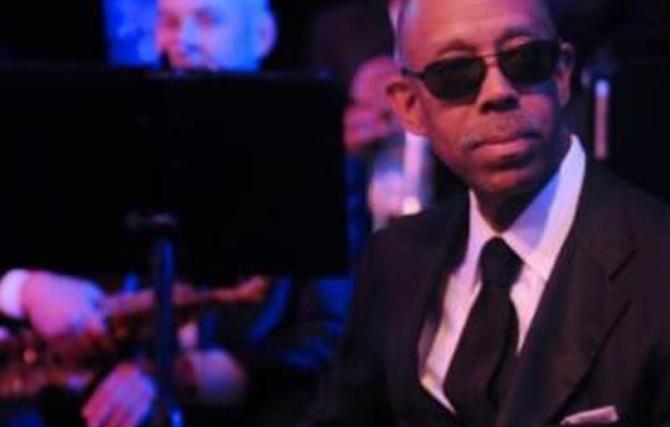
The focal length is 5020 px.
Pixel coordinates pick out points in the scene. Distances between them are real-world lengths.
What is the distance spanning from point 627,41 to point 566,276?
22.2ft

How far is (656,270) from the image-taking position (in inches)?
308

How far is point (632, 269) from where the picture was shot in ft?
25.8

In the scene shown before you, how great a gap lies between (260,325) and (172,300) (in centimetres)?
94

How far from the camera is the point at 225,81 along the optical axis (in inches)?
462

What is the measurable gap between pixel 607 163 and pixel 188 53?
246 centimetres

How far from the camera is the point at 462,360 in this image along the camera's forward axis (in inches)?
321

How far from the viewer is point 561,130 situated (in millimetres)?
8299

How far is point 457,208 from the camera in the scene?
8672 mm

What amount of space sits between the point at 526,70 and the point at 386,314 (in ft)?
1.89

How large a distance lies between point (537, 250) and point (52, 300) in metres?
5.42

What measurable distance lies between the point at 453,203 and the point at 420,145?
14.6 feet

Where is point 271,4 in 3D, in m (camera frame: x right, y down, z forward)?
(-0.19, -0.63, 15.26)

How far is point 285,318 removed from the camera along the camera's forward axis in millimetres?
13310

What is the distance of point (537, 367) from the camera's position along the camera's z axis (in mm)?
7828

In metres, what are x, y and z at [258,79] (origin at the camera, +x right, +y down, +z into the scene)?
(-0.18, -0.31, 11.68)

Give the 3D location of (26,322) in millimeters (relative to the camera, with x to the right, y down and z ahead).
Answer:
(-840, 296, 13680)

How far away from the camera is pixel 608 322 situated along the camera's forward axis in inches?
307
